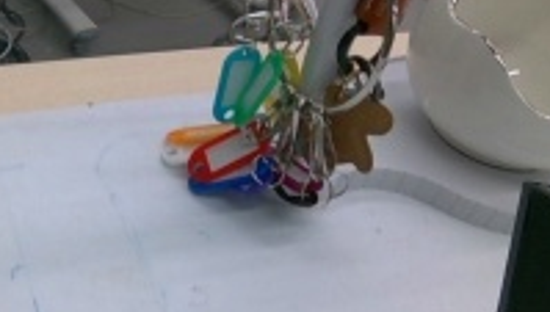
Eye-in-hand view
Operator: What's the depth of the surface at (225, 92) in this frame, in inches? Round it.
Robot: Approximately 13 in.
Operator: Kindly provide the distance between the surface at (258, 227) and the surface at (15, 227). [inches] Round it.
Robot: Approximately 5 in.
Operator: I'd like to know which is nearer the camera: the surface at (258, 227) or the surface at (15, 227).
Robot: The surface at (15, 227).
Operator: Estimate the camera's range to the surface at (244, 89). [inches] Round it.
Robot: Approximately 12 in.
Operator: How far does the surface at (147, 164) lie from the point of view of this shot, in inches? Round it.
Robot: Approximately 13 in.
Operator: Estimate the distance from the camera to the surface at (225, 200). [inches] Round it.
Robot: Approximately 13 in.
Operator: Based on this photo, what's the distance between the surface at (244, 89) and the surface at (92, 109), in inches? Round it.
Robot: Approximately 4 in.
